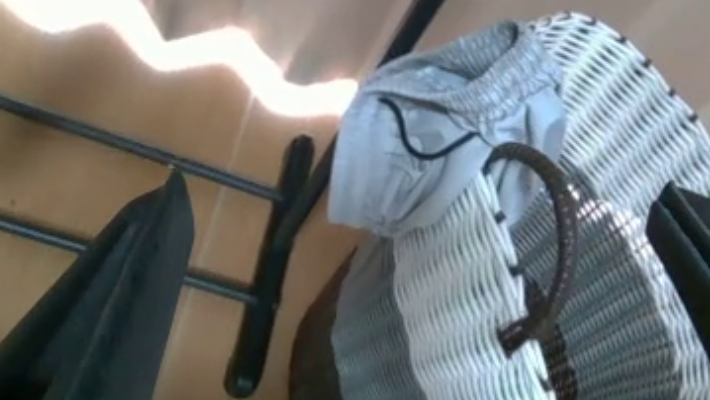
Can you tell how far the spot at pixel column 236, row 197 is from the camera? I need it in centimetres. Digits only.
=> 83.7
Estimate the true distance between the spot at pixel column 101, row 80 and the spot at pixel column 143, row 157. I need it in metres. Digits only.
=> 0.111
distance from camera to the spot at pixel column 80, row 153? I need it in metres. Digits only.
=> 0.774
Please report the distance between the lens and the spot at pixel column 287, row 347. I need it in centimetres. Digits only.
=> 78.6
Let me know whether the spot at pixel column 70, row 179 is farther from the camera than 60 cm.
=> yes
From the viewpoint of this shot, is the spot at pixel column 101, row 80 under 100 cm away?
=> yes
